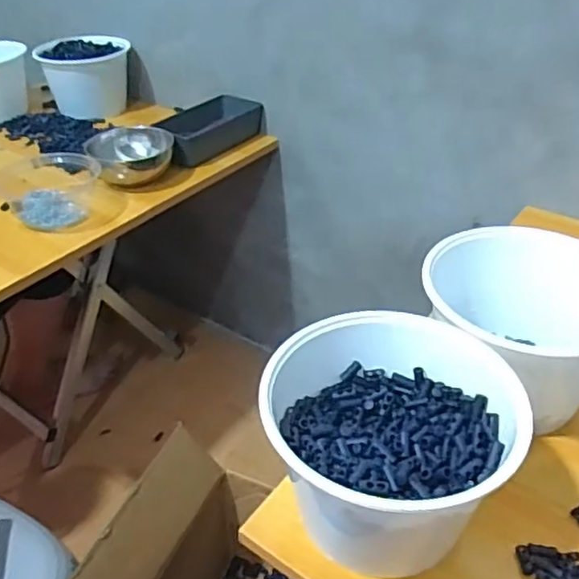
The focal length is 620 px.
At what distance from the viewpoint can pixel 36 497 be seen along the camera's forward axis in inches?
41.62

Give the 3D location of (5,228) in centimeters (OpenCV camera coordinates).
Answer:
(-37.6, -8.1, 80.9)

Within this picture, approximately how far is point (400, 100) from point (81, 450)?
811 millimetres

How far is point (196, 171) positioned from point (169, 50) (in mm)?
296

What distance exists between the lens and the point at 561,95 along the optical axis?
2.495 ft

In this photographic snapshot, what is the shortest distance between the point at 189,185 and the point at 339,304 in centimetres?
40.0

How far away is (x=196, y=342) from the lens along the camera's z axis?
142.0cm

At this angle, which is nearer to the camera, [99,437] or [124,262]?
[99,437]

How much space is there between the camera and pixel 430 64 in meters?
0.828

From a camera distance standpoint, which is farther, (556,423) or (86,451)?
(86,451)

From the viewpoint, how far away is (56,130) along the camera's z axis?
1069 mm

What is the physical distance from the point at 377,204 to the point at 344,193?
0.057 meters

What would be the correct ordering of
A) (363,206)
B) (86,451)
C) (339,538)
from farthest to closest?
1. (86,451)
2. (363,206)
3. (339,538)

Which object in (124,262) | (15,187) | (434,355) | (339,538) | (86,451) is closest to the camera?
(339,538)

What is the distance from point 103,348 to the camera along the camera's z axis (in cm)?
131.1

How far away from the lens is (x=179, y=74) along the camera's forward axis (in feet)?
3.695

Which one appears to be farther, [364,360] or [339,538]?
[364,360]

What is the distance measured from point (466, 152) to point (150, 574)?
673mm

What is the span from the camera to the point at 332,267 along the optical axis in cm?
114.7

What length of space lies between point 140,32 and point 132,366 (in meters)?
0.677

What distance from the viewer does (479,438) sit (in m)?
0.419

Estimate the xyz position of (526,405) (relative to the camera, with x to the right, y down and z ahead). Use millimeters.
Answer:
(149, 73, 397)

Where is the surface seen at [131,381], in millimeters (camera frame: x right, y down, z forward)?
(-330, 192, 1285)
